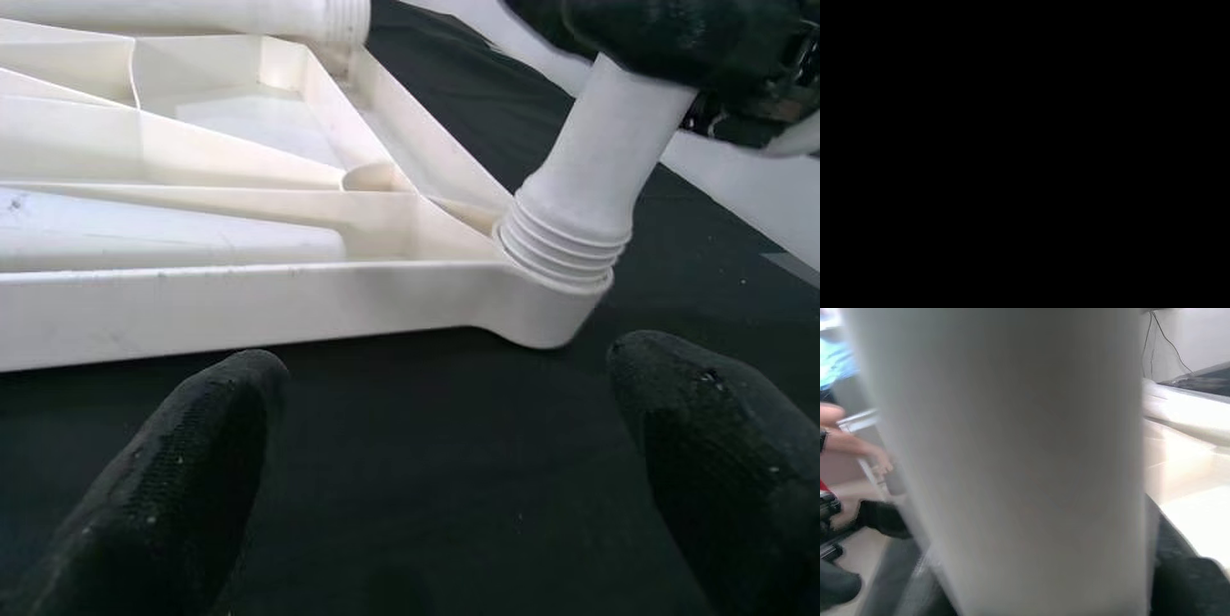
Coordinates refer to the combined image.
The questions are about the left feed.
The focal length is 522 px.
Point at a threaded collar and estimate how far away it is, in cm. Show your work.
Position in the image: (562, 237)
Opposite edges: (497, 228), (611, 270)
Size in the image = √((611 − 497)² + (270 − 228)²) = 121 px
Real size ≈ 5.0 cm
Depth = focal length × real size ÷ size in the image = 522 × 5.0 ÷ 121 = 21.6 cm
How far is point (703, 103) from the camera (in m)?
0.186
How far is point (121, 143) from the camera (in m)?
0.224
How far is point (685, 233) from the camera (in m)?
0.392
